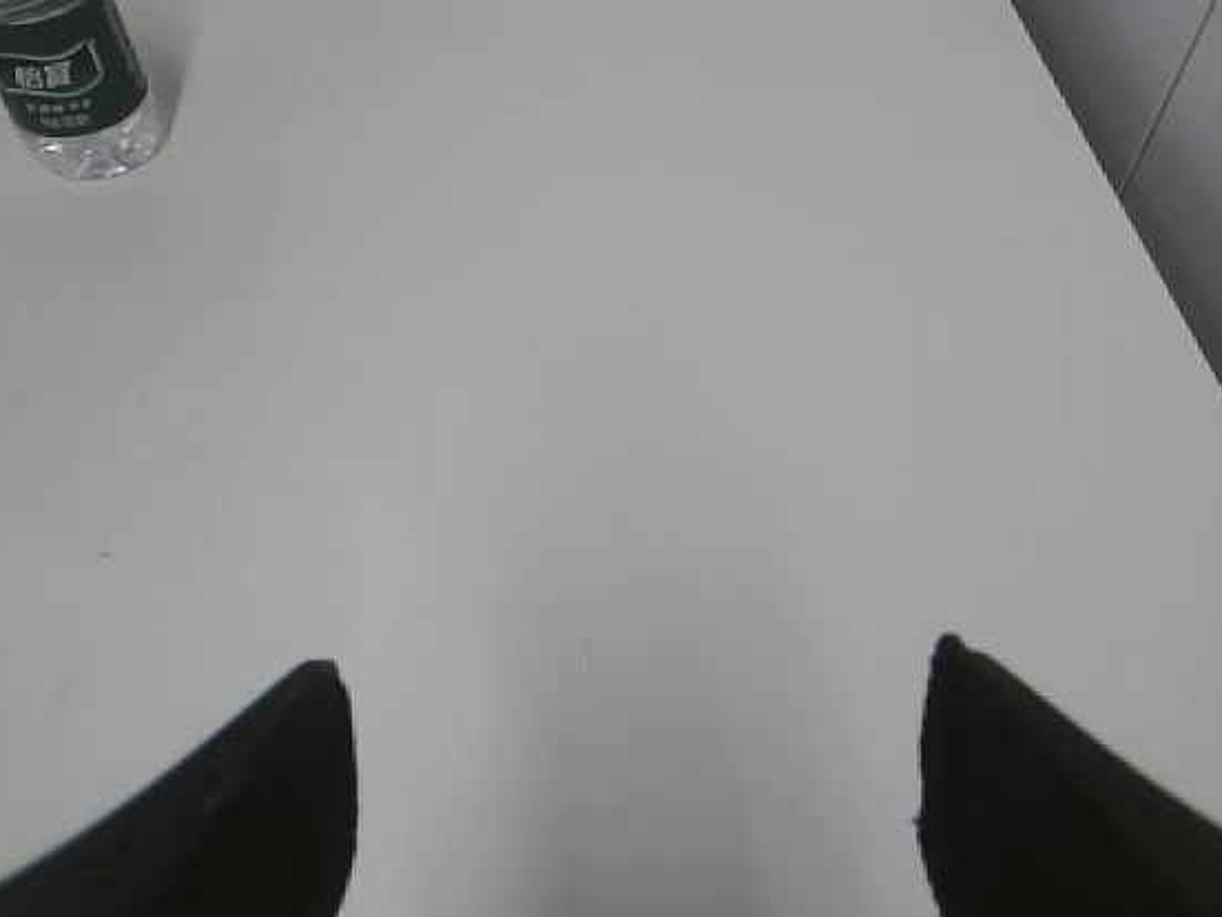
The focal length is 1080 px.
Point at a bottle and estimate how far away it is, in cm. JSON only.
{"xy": [58, 56], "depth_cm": 44.4}
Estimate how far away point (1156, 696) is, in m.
0.372
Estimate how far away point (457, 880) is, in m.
0.325
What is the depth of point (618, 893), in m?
0.326
